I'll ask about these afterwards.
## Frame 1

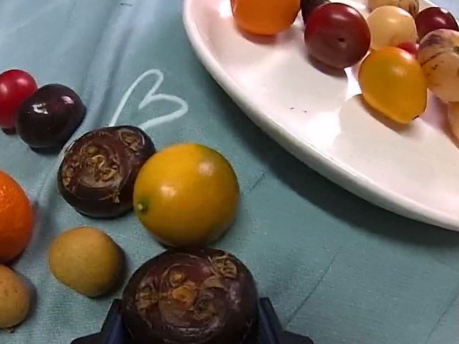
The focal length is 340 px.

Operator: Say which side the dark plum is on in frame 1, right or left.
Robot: left
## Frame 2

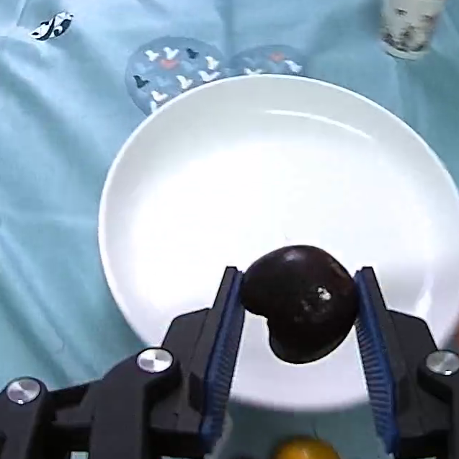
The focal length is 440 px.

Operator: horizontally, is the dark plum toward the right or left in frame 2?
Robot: right
